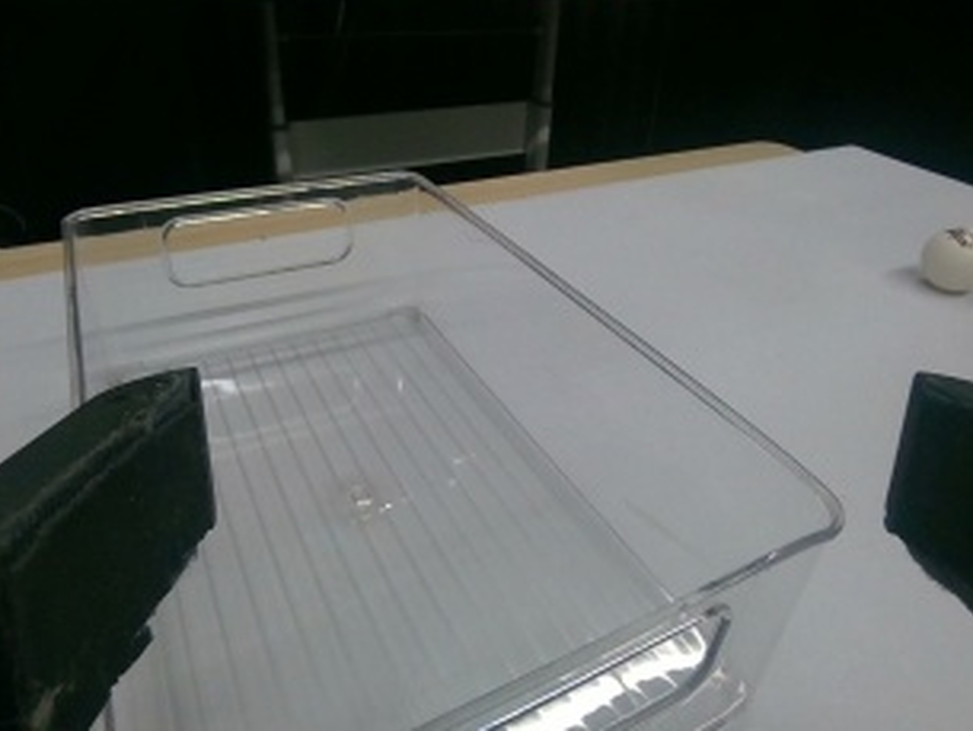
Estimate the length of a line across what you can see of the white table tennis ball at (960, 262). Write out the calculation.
True span ~ 3.9 cm
Edges: (960, 228), (960, 292)
Span in the image = 292 - 228 = 64 px
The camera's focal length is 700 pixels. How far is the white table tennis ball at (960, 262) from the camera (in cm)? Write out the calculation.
Depth = focal length * true span / span in the image = 700 * 3.9 / 64 = 42.7 cm
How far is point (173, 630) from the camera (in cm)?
21.6
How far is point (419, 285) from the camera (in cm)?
37.8
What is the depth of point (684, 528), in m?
0.232
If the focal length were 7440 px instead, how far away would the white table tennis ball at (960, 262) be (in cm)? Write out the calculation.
Depth = focal length * true span / span in the image = 7440 * 3.9 / 64 = 453.4 cm
